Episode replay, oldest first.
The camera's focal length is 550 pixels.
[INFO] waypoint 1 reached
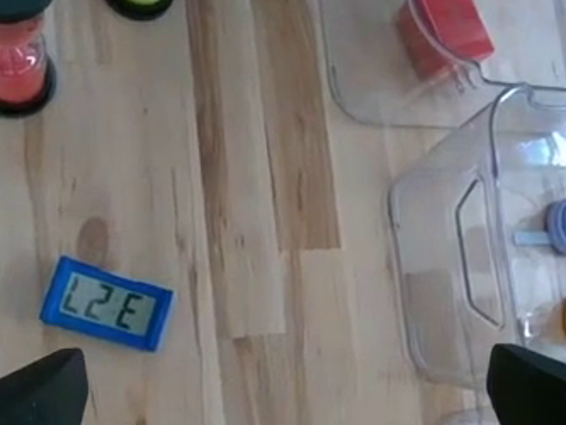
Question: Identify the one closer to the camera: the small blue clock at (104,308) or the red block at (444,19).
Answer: the small blue clock

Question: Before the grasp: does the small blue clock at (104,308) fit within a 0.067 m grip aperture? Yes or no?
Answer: yes

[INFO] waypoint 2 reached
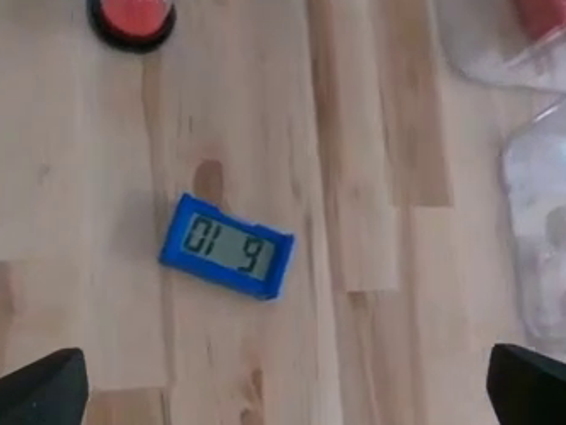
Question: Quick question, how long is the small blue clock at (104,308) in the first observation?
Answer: about 0.063 m

